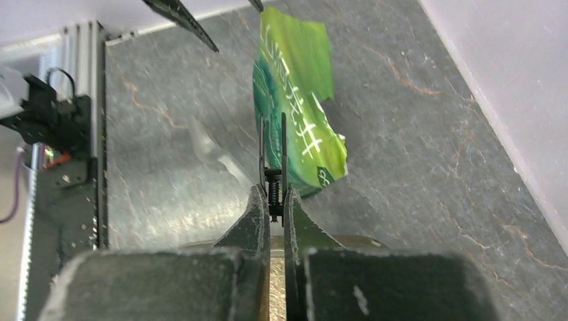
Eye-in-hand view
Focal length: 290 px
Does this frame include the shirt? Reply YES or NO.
NO

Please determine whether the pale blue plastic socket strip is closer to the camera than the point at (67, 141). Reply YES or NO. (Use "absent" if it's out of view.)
absent

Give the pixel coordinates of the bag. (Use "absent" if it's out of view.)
(295, 114)

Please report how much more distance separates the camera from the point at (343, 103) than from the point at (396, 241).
0.10m

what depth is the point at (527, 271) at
0.43m

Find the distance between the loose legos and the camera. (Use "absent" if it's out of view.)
absent

